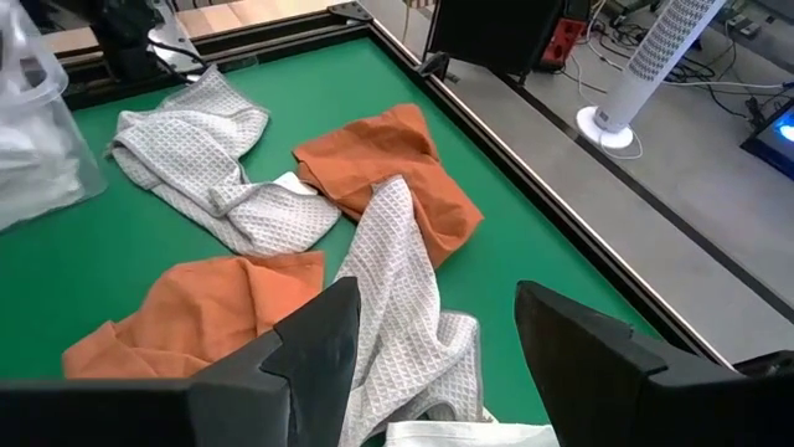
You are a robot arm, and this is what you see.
<question>Is the fingertip distance to the white-and-grey checked towel at (x=212, y=168) shorter than 60 centimeters? Reply YES or NO.</question>
<answer>YES.</answer>
